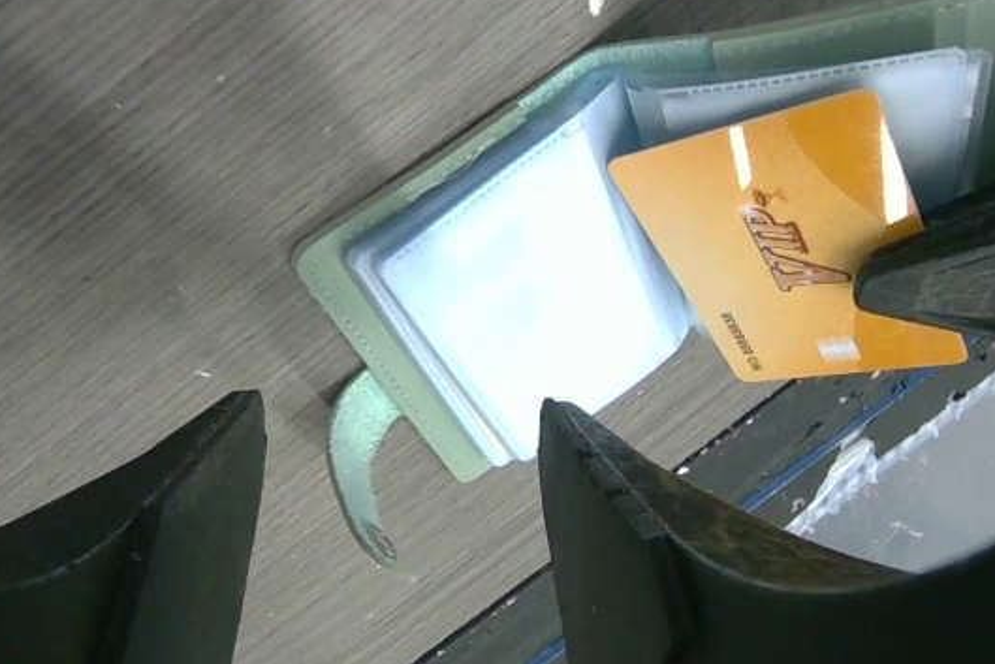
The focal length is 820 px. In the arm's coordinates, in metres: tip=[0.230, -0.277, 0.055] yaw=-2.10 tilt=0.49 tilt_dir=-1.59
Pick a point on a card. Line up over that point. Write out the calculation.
Card: at (768, 200)
Where the gripper would land: (324, 299)
Gap right in the image ≈ 0.087 m
Gap up in the image ≈ 0.021 m
Image right, in the arm's axes = (cos(yaw), sin(yaw)) = (cos(-2.10), sin(-2.10)) = (-0.505, -0.863)
Image up, in the arm's axes = (-sin(yaw), cos(yaw)) = (0.863, -0.505)
Move = gap right × image right + gap up × image up = 0.087 × (-0.505, -0.863) + 0.021 × (0.863, -0.505) = (-0.026, -0.086) m
New position = tip + move = (0.230, -0.277) + (-0.026, -0.086) = (0.204, -0.363) m
Distance to move = √((-0.026)² + (-0.086)²) = 0.090 m
Lined up already (within 0.02 m)? 0.090 ≥ 0.02, so no
